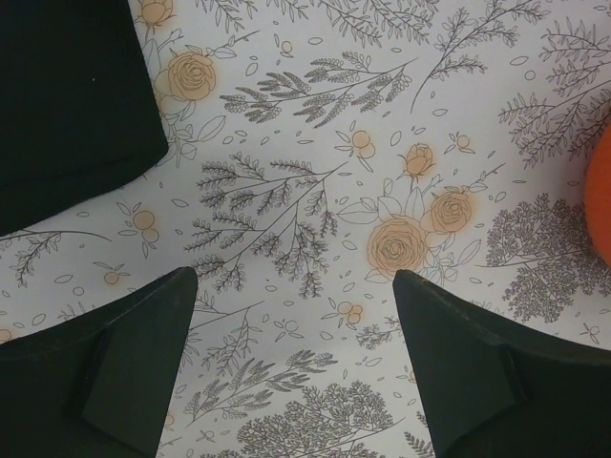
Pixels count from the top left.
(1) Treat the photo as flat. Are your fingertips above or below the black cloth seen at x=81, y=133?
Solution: below
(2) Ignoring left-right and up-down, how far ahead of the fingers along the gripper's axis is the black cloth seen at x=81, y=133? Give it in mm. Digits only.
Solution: 81
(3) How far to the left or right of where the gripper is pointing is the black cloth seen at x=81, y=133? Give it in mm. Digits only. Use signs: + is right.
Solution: -112
